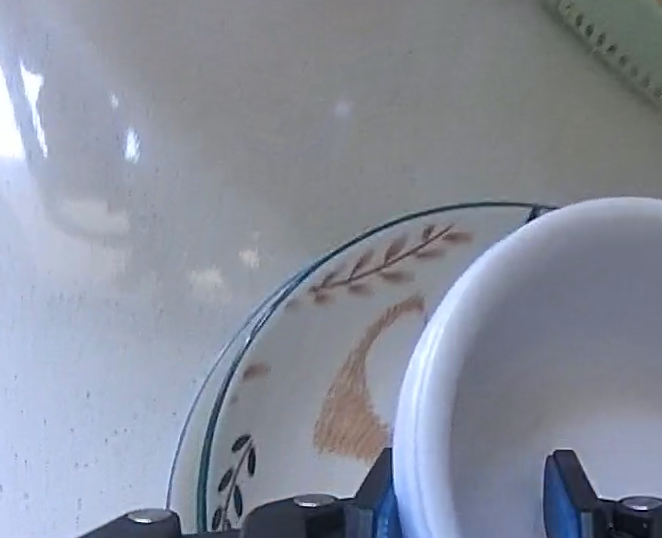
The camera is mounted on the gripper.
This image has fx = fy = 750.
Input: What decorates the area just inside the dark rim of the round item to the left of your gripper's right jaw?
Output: Leafy sprigs
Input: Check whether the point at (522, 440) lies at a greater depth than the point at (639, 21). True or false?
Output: false
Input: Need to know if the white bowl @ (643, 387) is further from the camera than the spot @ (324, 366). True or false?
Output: false
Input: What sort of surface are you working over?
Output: It is a pale, glossy surface that reflects bright spots of light.
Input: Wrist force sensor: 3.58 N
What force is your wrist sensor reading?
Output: 3.58 N
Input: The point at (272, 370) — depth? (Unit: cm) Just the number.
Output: 20.5
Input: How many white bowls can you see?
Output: There is one white bowl in view.
